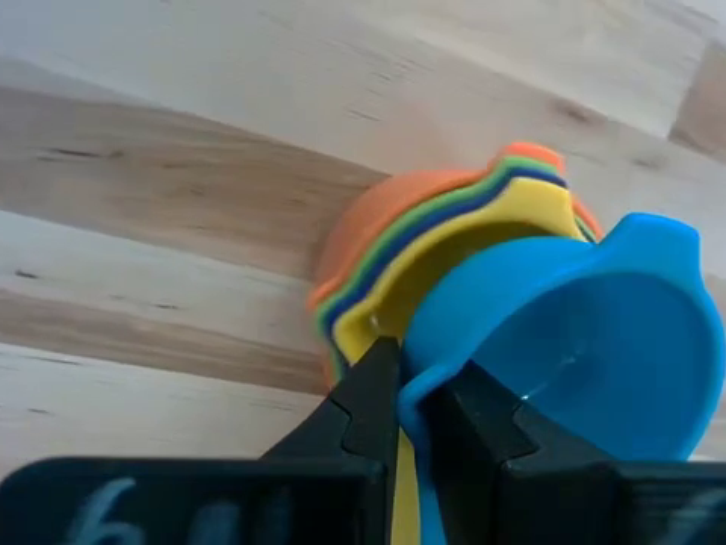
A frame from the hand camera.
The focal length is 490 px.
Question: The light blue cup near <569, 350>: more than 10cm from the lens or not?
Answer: yes

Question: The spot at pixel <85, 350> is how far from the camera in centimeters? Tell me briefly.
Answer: 17cm, roughly.

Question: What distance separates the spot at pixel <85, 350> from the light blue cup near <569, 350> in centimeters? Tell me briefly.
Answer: Around 15cm, point to point.

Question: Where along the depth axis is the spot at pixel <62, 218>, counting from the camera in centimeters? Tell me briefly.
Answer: 15cm, roughly.

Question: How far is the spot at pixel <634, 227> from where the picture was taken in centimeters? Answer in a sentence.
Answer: Its depth is about 8cm.

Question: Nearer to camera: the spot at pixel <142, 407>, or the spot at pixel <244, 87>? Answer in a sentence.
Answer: The spot at pixel <244, 87> is closer to the camera.

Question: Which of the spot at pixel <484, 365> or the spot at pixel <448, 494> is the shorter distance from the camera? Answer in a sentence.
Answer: Pretty sure it's the spot at pixel <448, 494>.

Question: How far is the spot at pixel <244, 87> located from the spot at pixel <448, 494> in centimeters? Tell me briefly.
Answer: roughly 13cm

